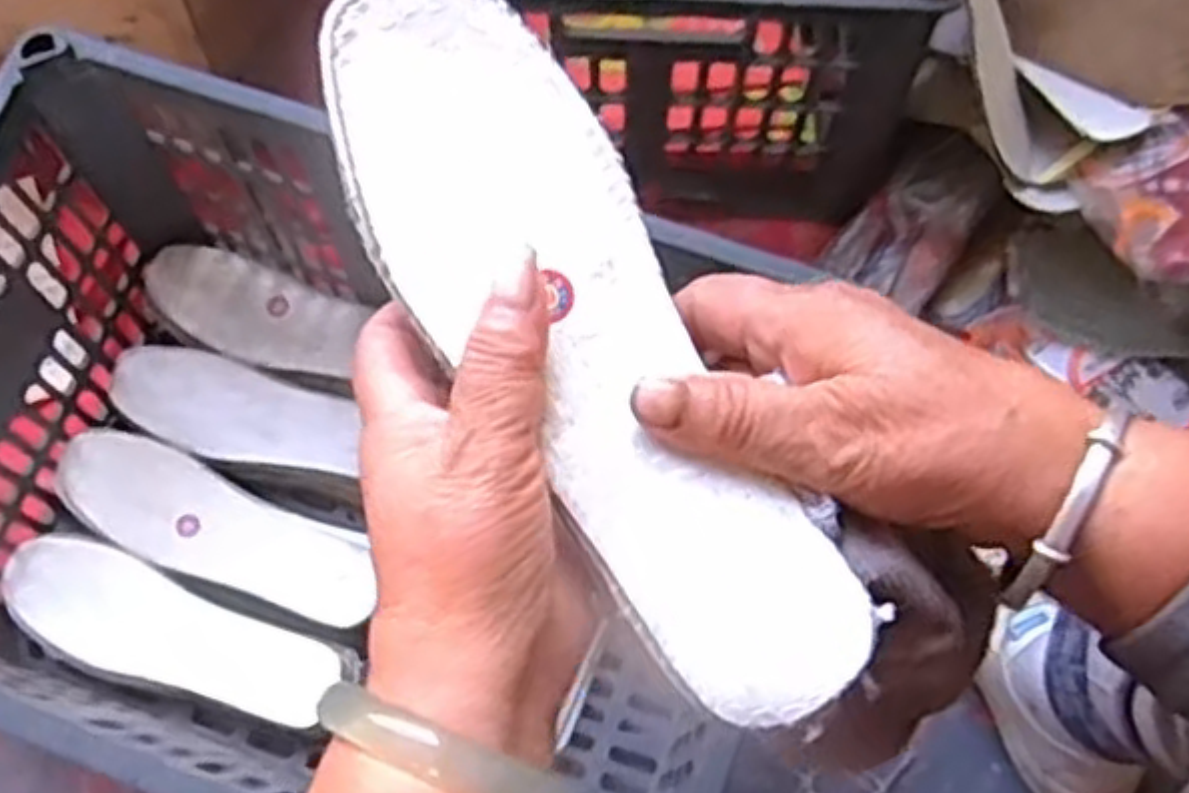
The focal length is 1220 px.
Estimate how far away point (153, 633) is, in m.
0.791
